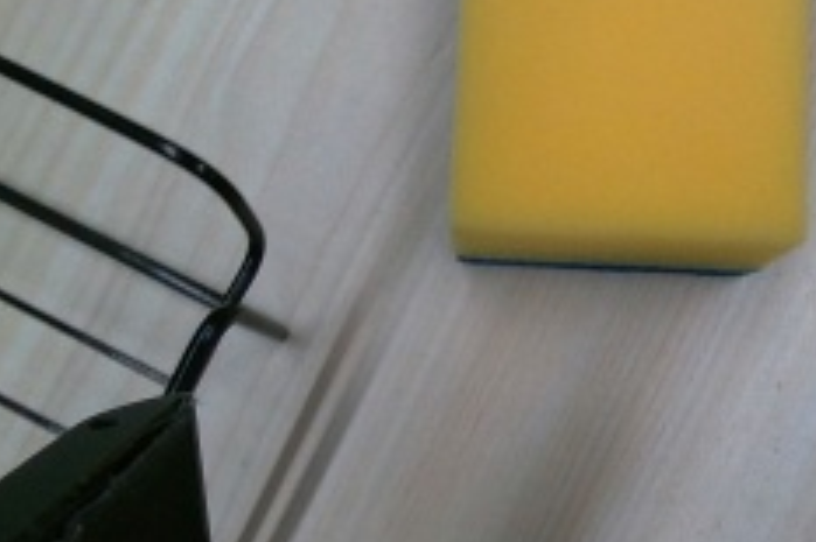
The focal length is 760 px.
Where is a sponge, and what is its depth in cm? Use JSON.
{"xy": [632, 127], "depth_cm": 14.5}
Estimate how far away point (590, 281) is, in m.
0.177
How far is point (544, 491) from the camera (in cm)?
17.5
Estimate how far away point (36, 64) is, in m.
0.182
